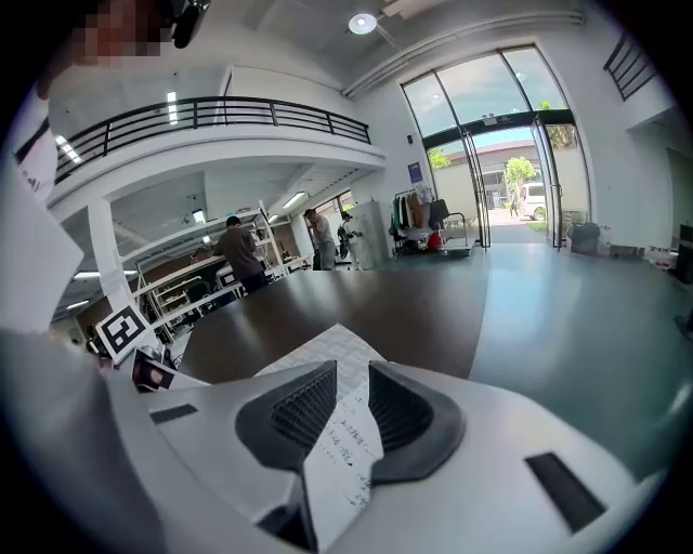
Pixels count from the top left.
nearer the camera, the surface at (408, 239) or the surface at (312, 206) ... the surface at (408, 239)
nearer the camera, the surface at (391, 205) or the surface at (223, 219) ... the surface at (223, 219)
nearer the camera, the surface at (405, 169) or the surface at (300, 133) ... the surface at (300, 133)
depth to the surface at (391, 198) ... 4.1 m
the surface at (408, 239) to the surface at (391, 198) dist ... 1.2 m
